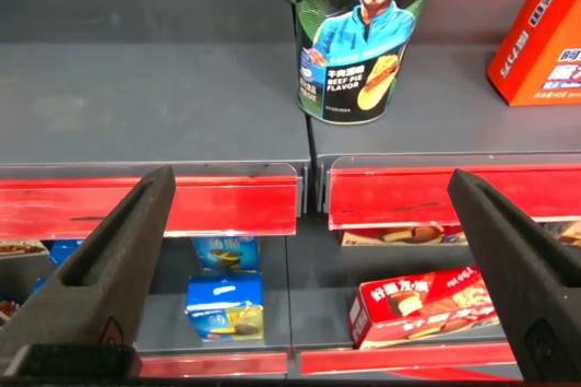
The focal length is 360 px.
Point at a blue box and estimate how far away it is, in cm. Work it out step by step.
Location: (223, 297)
Opposite edges: (186, 309), (262, 306)
Size in pixels = sqrt((262 - 186)**2 + (309 - 306)**2) = 76 px
Physical size ~ 9.2 cm
Depth = focal length * physical size / size in pixels = 360 * 9.2 / 76 = 43.6 cm
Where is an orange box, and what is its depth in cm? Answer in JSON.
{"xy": [566, 62], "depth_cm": 22.3}
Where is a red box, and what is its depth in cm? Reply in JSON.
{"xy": [407, 308], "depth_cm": 45.5}
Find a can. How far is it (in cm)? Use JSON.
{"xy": [354, 26], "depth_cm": 18.6}
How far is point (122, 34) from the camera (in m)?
0.30
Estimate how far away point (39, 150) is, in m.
0.22
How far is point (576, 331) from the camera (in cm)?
6.8
